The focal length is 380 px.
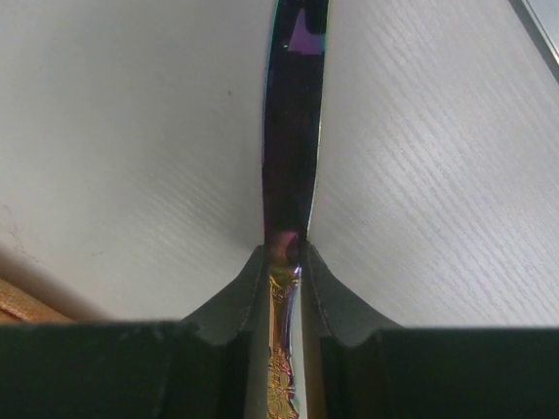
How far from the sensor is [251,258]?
0.125 metres

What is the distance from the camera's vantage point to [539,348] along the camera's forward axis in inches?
1.25

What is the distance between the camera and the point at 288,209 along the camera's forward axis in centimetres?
14.0

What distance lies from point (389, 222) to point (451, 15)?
71mm

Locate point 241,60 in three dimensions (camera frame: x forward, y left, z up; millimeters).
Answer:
(119, 12, 46)

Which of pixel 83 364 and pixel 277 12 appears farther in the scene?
pixel 277 12

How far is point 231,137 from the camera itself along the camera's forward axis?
0.132 m

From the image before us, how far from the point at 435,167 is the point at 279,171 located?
0.054 meters

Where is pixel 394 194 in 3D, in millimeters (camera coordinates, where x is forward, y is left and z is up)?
(137, -42, 5)

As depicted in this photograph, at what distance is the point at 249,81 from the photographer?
12.2cm

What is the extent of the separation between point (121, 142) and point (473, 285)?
0.487 feet

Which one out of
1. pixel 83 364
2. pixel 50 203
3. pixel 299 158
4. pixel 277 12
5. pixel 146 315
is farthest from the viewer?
pixel 146 315

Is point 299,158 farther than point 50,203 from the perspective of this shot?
No

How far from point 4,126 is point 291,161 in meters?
0.103

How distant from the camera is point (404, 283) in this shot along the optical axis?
0.514 ft

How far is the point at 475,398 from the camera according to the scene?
0.030 metres

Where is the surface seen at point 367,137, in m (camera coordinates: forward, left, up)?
(0.127, -0.030, 0.024)

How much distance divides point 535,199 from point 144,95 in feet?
0.461

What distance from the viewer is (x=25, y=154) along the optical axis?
0.142 m

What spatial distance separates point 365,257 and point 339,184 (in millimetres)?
35

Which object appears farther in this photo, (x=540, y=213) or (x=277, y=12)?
(x=540, y=213)

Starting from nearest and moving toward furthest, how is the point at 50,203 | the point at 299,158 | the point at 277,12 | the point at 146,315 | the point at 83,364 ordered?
the point at 83,364, the point at 277,12, the point at 299,158, the point at 50,203, the point at 146,315

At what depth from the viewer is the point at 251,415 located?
0.070m
